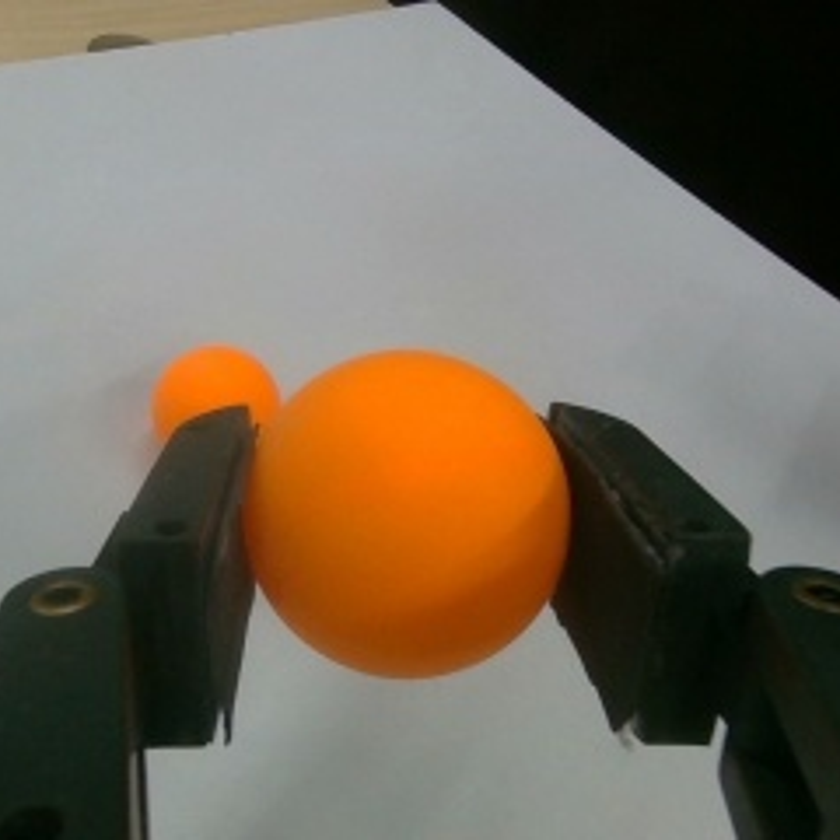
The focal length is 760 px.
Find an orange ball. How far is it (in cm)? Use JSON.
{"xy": [411, 498], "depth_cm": 7.1}
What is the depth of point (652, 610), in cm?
6.5
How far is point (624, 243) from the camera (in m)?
0.43
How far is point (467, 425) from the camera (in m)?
0.07
